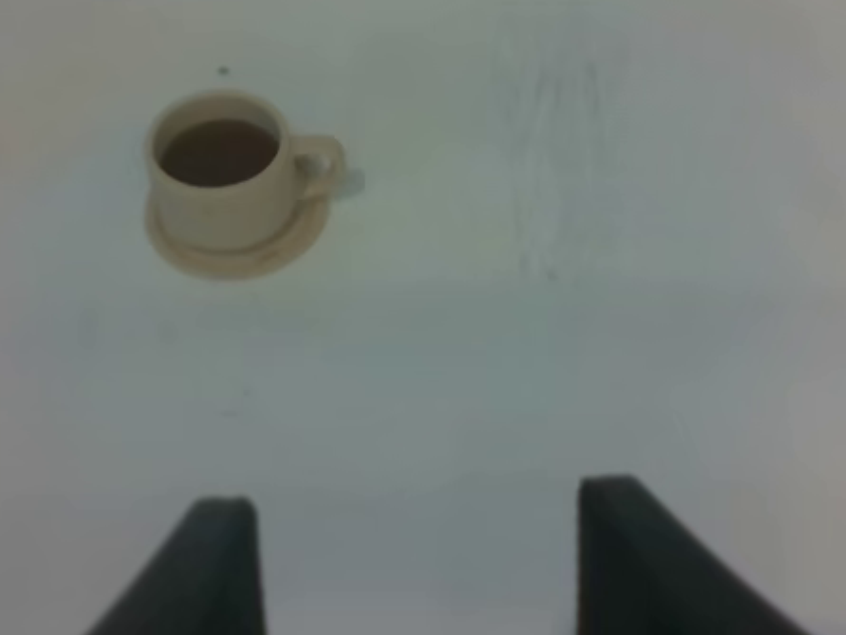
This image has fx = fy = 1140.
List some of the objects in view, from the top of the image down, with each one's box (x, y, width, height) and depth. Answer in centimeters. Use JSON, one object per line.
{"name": "beige cup", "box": [144, 89, 202, 164], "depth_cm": 44.2}
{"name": "beige coaster", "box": [146, 198, 183, 81], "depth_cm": 47.3}

